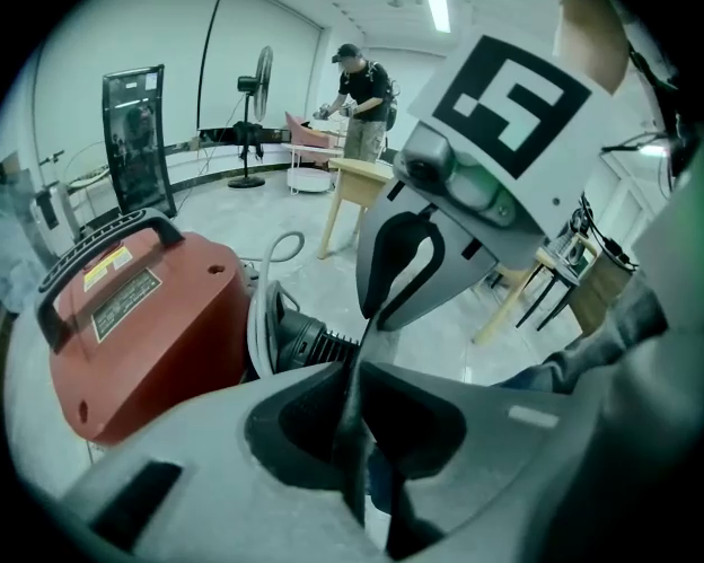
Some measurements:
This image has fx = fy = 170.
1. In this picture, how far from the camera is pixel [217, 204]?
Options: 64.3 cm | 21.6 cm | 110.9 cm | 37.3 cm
110.9 cm
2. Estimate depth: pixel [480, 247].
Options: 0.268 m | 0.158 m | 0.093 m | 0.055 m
0.093 m
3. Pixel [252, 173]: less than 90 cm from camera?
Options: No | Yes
No
